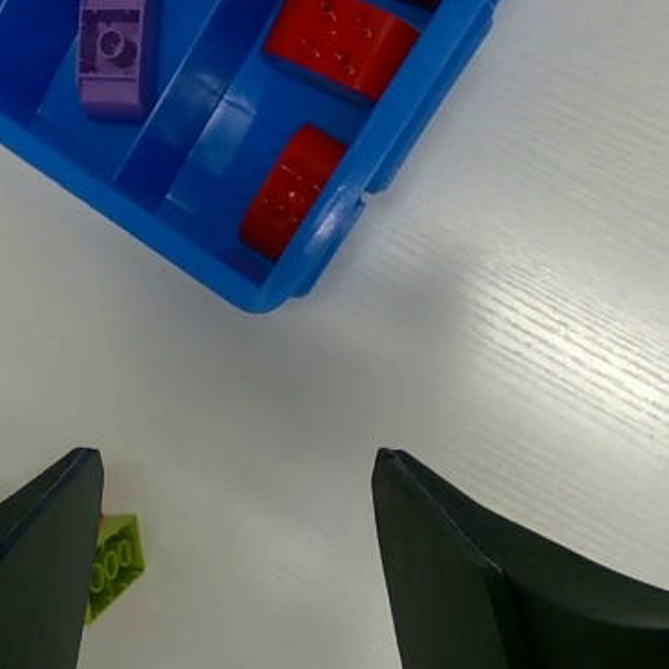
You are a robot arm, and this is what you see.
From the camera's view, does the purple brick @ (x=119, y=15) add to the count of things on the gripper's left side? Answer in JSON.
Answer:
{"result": "yes"}
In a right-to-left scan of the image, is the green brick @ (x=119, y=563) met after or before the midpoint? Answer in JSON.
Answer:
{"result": "after"}
